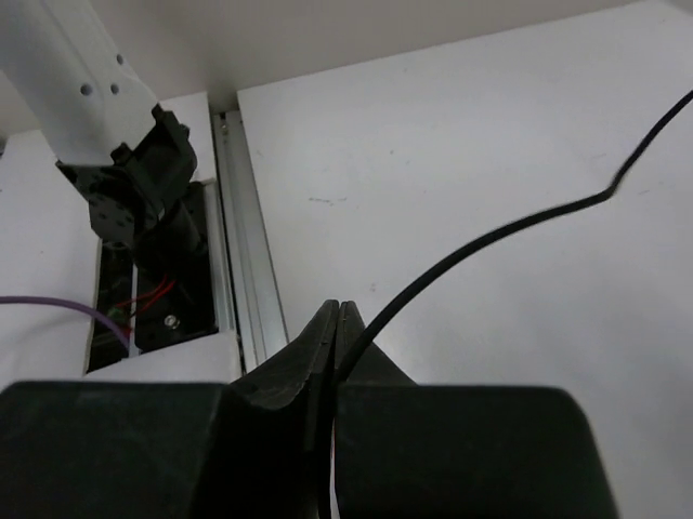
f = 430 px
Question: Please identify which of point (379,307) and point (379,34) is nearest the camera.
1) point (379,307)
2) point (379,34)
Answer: 1) point (379,307)

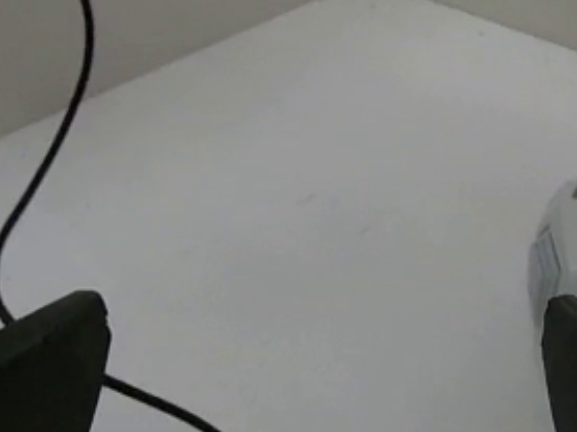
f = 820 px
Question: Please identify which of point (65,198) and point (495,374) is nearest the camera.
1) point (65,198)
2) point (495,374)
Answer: 2) point (495,374)

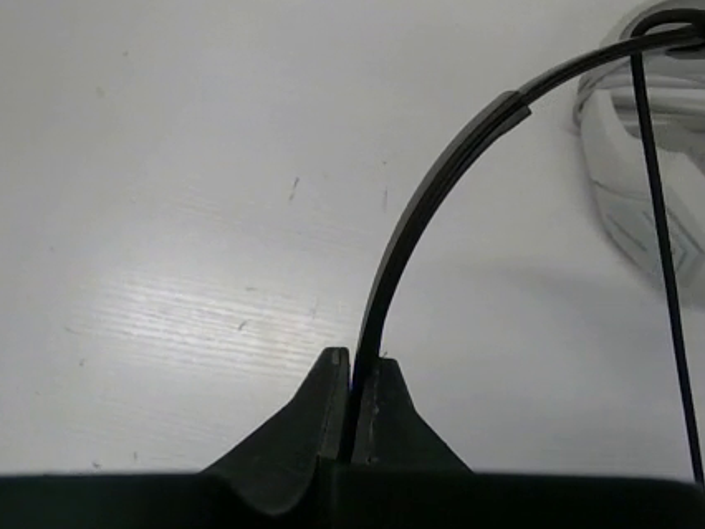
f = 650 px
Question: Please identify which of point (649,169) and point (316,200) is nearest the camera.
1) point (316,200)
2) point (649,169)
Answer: 2) point (649,169)

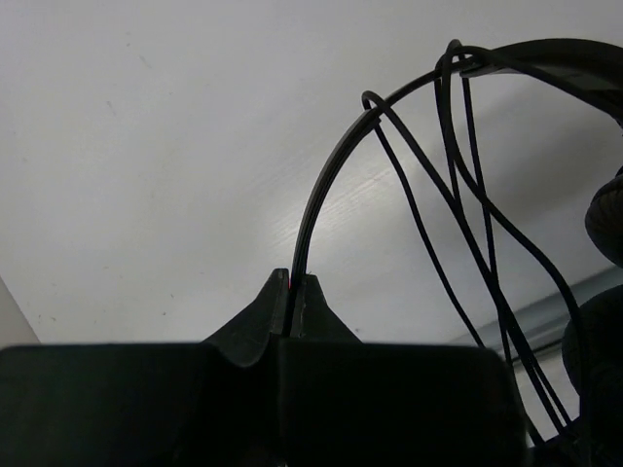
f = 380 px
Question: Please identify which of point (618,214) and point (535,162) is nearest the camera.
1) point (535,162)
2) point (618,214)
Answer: 2) point (618,214)

